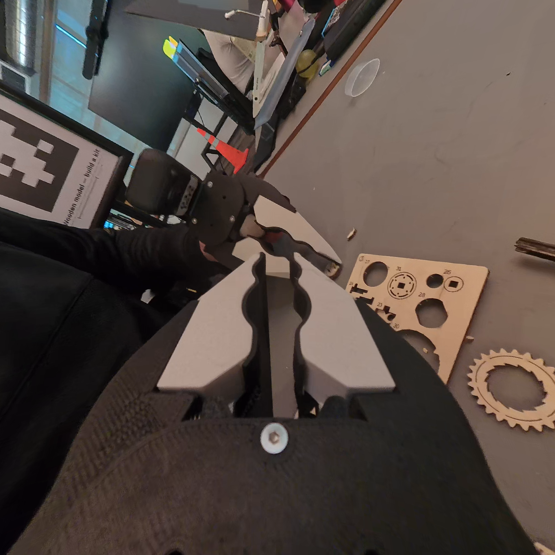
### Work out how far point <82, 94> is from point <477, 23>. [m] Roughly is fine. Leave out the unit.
5.76

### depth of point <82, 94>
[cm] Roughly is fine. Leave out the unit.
388

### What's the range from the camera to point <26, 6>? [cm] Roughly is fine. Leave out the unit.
271

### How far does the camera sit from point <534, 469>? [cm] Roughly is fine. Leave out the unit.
10

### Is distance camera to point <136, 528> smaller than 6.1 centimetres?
Yep.

